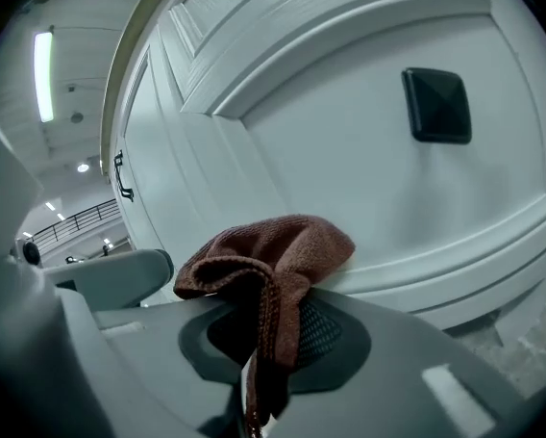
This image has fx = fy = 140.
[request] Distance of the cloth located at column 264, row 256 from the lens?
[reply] 3.9in
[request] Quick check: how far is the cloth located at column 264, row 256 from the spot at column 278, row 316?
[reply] 1.6in
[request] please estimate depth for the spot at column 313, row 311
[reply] 2.9in
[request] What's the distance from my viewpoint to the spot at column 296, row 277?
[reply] 3.3in
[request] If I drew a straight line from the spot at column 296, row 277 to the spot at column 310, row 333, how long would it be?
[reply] 1.4in
